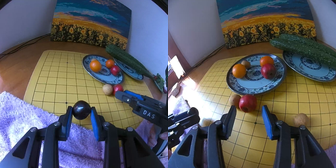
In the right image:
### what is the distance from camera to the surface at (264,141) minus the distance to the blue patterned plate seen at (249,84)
-0.080 metres

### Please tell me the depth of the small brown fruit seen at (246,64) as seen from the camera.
0.202 metres

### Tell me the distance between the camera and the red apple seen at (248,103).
0.119 metres

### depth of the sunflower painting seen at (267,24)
0.292 metres

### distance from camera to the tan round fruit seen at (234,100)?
0.134 metres

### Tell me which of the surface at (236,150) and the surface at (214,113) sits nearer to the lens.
the surface at (236,150)

